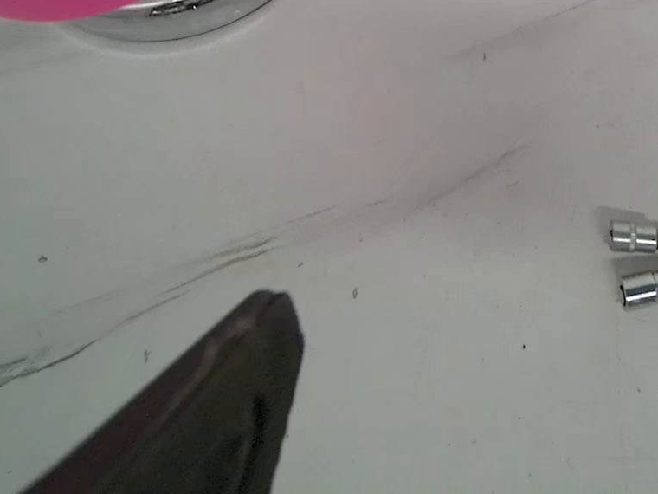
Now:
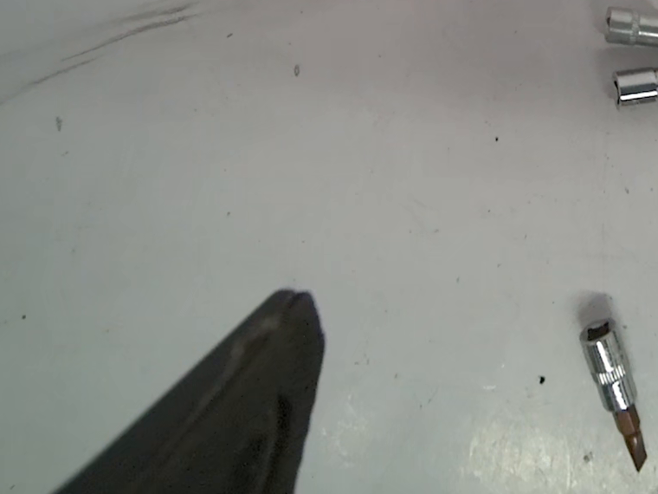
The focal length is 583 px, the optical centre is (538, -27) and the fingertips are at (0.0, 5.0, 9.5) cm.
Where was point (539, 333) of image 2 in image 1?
out of view
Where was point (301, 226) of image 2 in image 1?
[351, 446]
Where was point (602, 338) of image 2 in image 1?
out of view
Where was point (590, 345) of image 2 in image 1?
out of view
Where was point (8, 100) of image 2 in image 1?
[105, 336]
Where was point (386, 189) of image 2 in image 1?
[428, 402]
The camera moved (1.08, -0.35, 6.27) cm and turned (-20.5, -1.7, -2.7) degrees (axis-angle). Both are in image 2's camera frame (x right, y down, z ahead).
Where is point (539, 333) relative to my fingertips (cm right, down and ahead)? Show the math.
Match in image 1: out of view, so can't triangulate
Depth by eye ≈ 17.6 cm
Right of the camera ≈ 0.0 cm
Down from the camera ≈ 10.2 cm
Offset = (right, down, depth) − fingertips = (0.0, 10.2, 17.6) − (0.0, 5.0, 9.5) = (0.0, 5.2, 8.1) cm
Between the fingers? no
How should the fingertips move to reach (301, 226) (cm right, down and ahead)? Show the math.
Match in image 1: (351, 446)
Lens distortion: small
Corrected for the turn = (351, 446) rotated by (20.5, 1.7, 2.7) degrees = (388, 160)
Disparity in x = 388 − 301 = 87 px
Pixels from centre = 388 − 538 = -150 px
Depth = (focal length × move right − pixels from centre × move ahead) ÷ disparity = (583 × 1.08 − (-150) × 6.27) ÷ 87 = (629.64 − (-940.5)) ÷ 87 = 1570.14 ÷ 87 = 18.0 cm
Right of the camera ≈ -7.3 cm
Down from the camera ≈ 7.3 cm
Offset = (right, down, depth) − fingertips = (-7.3, 7.3, 18.0) − (0.0, 5.0, 9.5) = (-7.3, 2.3, 8.5) cm
Between the fingers? no
